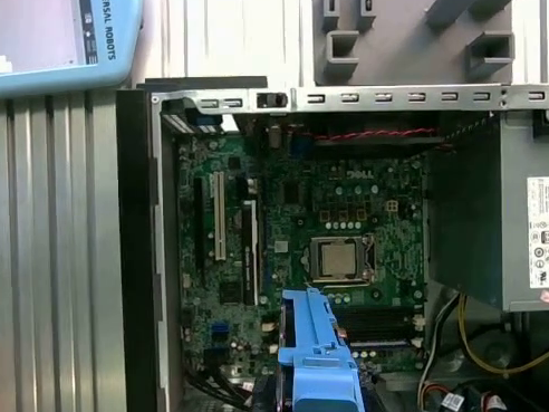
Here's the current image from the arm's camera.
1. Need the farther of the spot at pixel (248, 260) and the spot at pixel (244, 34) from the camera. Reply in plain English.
Checking the spot at pixel (248, 260) against the spot at pixel (244, 34), the farther from the camera turns out to be the spot at pixel (244, 34).
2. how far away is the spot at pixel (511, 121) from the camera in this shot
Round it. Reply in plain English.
From the lens, the spot at pixel (511, 121) is about 12 inches away.
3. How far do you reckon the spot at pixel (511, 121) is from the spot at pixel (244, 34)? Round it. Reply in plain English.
The spot at pixel (511, 121) and the spot at pixel (244, 34) sit about 11 inches from each other.
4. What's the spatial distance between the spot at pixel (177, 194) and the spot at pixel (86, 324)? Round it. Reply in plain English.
Measured in 3D, the distance from the spot at pixel (177, 194) to the spot at pixel (86, 324) is 7 inches.
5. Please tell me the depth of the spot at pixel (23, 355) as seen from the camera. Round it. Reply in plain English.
Along the camera's viewing axis, the spot at pixel (23, 355) is 18 inches out.
